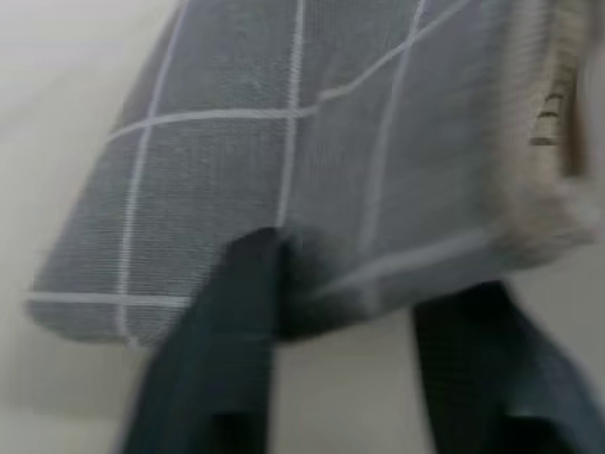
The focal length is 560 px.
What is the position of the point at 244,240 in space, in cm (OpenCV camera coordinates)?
(-0.9, 0.2, 8.4)

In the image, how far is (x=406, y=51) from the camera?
8.5 cm

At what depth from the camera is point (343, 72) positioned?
0.110m

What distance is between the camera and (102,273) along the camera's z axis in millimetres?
116

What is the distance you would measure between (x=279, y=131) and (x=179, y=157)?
0.023 m

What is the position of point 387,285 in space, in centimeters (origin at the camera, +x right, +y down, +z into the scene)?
(1.1, 0.7, 6.9)

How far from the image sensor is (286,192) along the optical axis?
0.363ft

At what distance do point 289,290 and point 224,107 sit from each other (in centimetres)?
6.1

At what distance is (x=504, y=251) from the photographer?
0.206ft

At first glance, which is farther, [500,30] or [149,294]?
[149,294]

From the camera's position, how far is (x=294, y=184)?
0.110m

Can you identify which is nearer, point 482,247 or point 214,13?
point 482,247

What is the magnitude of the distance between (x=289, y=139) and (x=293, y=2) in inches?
1.41

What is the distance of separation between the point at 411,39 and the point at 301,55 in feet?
0.133

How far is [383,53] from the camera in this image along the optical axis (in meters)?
0.096

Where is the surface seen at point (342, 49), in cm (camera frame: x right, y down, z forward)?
(0.8, -3.7, 11.4)

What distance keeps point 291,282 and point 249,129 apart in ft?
0.168

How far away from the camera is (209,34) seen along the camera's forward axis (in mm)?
136

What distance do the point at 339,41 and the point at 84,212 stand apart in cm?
7.0

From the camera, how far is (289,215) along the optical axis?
106 millimetres

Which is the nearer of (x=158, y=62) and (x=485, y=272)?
(x=485, y=272)
